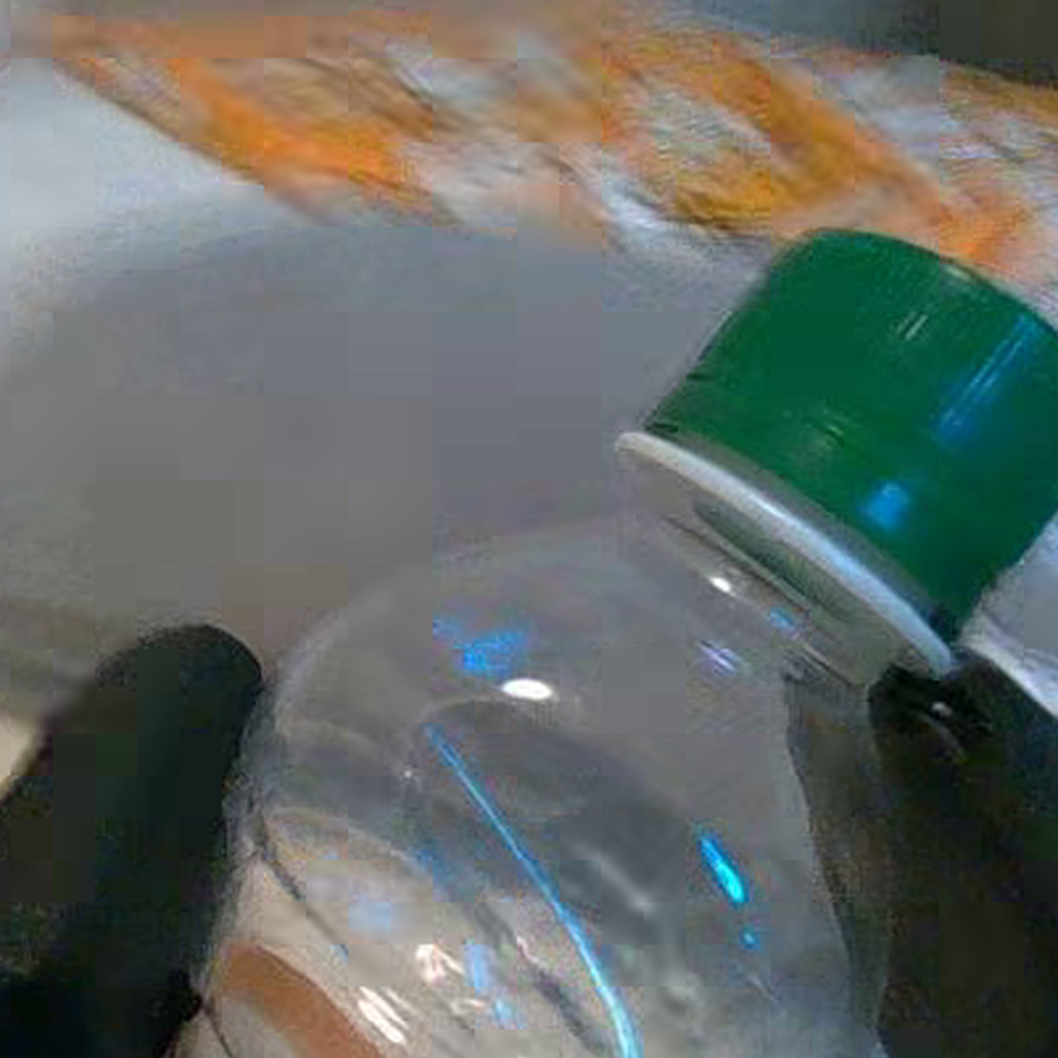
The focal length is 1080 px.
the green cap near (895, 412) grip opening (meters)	0.028
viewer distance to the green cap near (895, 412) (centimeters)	7.4
